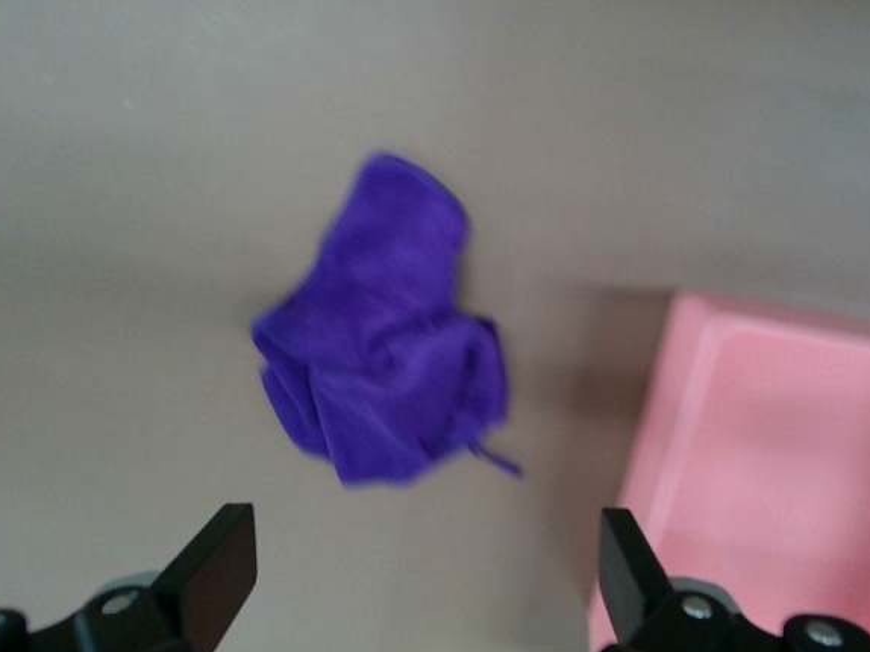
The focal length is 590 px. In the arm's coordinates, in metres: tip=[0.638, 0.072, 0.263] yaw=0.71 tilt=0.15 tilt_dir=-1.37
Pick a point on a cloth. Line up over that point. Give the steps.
Cloth: pixel (385, 388)
Going straight down, the gripper lands at: (481, 295)
Error right in the image ≈ -0.065 m
Error up in the image ≈ -0.057 m
Image right, in the arm's axes = (cos(yaw), sin(yaw)) = (cos(0.71), sin(0.71)) = (0.758, 0.652)
Image up, in the arm's axes = (-sin(yaw), cos(yaw)) = (-0.652, 0.758)
Move = error right × image right + error up × image up = -0.065 × (0.758, 0.652) + (-0.057) × (-0.652, 0.758) = (-0.012, -0.086) m
Target = tip + move = (0.638, 0.072) + (-0.012, -0.086) = (0.626, -0.014) m
Length of the move = √((-0.012)² + (-0.086)²) = 0.087 m
Lined up before the move (within 0.02 m)? 0.087 ≥ 0.02, so no
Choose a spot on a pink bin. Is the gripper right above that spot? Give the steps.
Pink bin: pixel (802, 470)
Going straight down, the gripper lands at: (481, 295)
Error right in the image ≈ 0.244 m
Error up in the image ≈ -0.138 m
Image right, in the arm's axes = (cos(yaw), sin(yaw)) = (cos(0.71), sin(0.71)) = (0.758, 0.652)
Image up, in the arm's axes = (-sin(yaw), cos(yaw)) = (-0.652, 0.758)
Move = error right × image right + error up × image up = 0.244 × (0.758, 0.652) + (-0.138) × (-0.652, 0.758) = (0.275, 0.054) m
Target = tip + move = (0.638, 0.072) + (0.275, 0.054) = (0.913, 0.126) m
Length of the move = √(0.275² + 0.054²) = 0.280 m
Lined up (within 0.02 m)? 0.280 ≥ 0.02, so no
